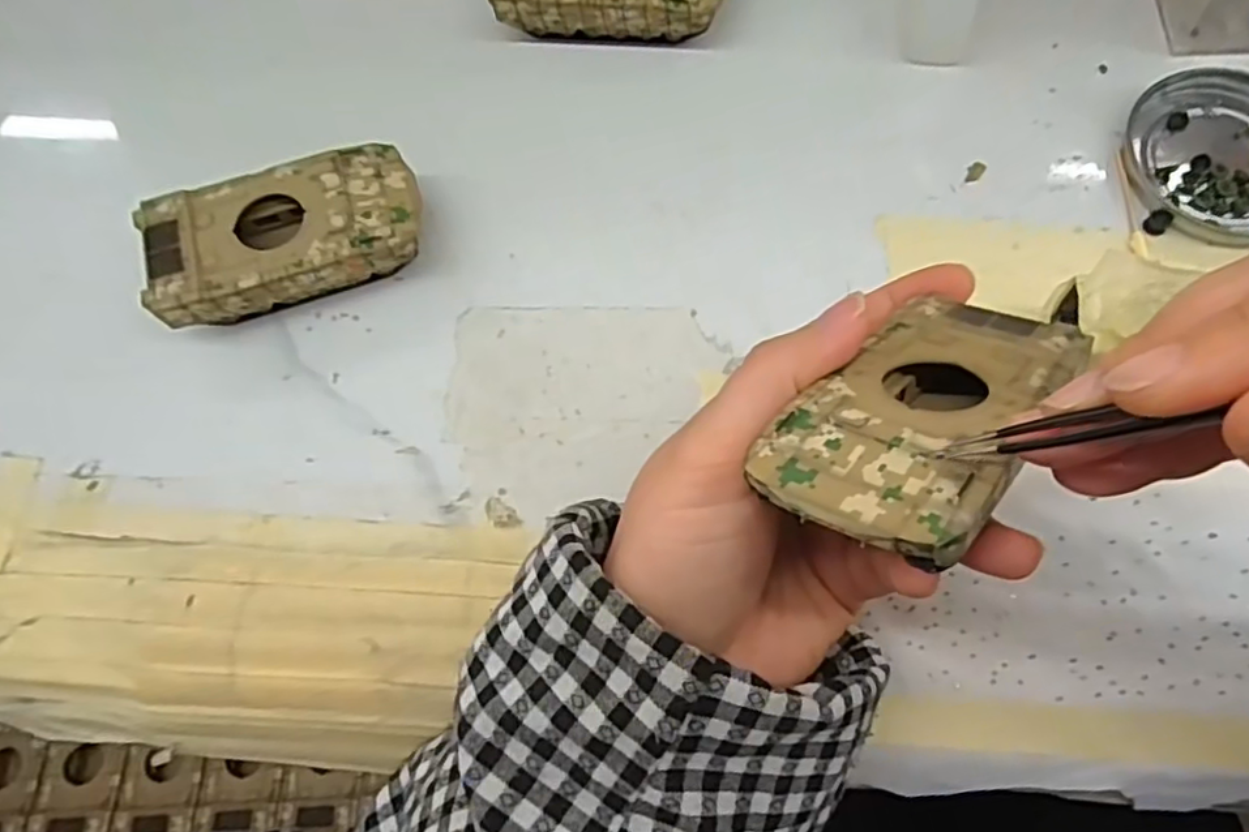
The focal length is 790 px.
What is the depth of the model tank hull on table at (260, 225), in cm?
29.6
